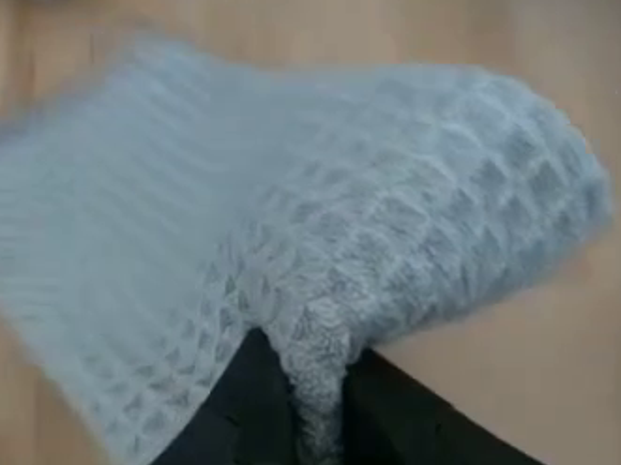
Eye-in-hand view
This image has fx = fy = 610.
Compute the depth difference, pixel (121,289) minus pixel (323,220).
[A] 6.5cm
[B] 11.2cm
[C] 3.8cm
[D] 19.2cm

A

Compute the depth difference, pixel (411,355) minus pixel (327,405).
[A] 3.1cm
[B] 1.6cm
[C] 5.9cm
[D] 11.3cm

D

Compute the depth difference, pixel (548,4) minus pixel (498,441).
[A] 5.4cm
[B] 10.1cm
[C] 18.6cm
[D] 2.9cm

C

